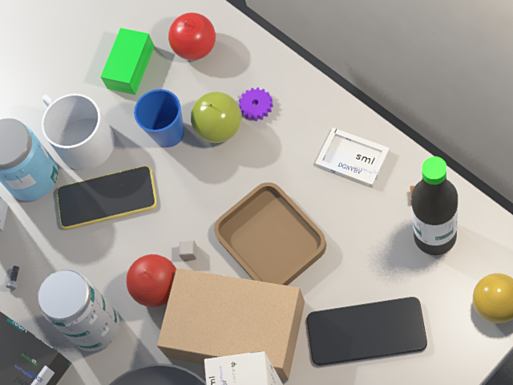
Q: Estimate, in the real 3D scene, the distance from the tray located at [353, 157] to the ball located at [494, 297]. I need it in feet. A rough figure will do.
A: 1
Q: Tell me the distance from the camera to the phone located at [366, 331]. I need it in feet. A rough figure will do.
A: 5
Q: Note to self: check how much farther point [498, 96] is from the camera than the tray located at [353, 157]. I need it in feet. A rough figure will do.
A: 1
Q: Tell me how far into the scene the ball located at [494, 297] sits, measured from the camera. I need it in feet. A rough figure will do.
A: 5
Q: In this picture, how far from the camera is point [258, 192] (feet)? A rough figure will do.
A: 5
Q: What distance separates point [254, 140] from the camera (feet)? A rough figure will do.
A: 5
